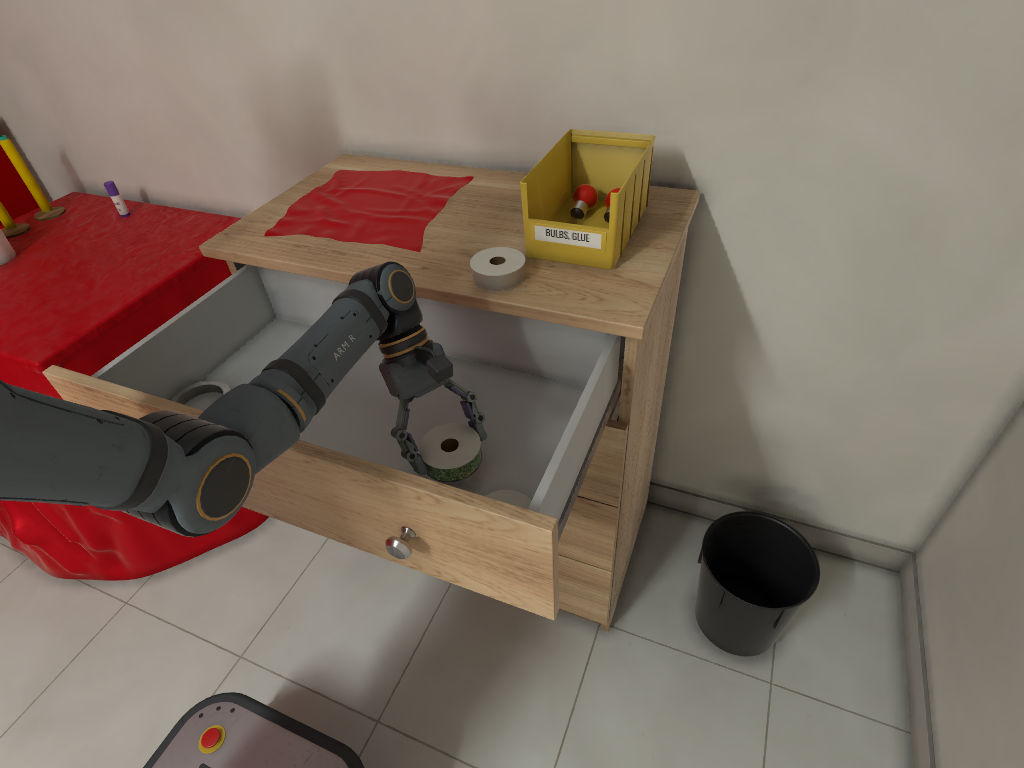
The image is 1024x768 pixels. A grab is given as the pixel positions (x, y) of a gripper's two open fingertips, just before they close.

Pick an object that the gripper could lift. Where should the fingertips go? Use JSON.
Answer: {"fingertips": [[469, 276], [527, 271]]}

